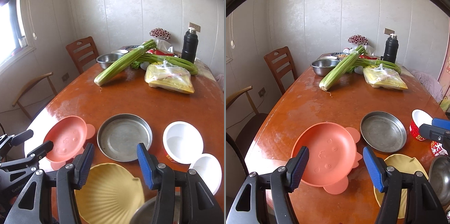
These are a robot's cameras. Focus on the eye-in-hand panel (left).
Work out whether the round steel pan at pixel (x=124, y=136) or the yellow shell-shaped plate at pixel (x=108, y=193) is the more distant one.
The round steel pan.

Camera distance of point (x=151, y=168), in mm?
~71 millimeters.

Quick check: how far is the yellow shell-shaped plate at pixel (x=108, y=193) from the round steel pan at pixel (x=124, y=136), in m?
~0.152 meters.

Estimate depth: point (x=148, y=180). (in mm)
~65 millimeters.

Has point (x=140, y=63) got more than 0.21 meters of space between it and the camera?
Yes.

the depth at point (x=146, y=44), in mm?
~455 millimeters.

